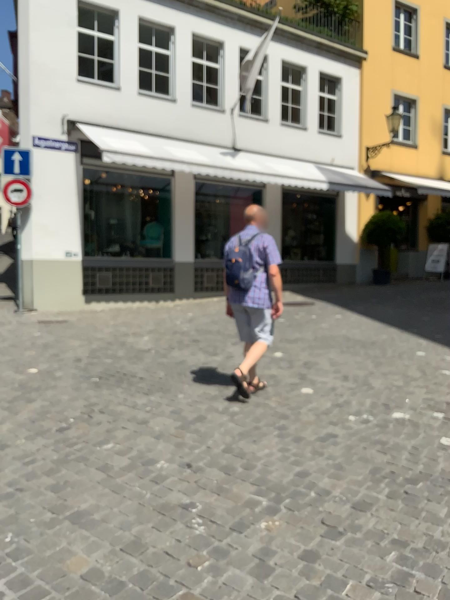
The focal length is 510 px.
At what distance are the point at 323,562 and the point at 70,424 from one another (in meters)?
2.20

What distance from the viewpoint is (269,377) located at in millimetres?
4914

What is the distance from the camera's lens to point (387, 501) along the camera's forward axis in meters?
2.66

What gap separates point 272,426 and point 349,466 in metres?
0.74

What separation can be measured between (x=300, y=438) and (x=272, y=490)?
768 mm

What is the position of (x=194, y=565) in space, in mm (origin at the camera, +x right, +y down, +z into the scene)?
(-133, 1127, 2143)

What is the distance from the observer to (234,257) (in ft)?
13.8

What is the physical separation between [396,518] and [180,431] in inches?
62.3

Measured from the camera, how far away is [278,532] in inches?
93.1

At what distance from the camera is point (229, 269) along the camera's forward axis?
4262mm

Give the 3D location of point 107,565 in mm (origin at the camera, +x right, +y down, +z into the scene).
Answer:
(-498, 1124, 2137)

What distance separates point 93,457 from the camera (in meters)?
3.17

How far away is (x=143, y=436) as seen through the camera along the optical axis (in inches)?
137

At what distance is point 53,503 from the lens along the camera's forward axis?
2617 mm

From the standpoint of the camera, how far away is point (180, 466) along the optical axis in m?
3.03

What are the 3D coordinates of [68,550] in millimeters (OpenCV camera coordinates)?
(-695, 1112, 2232)
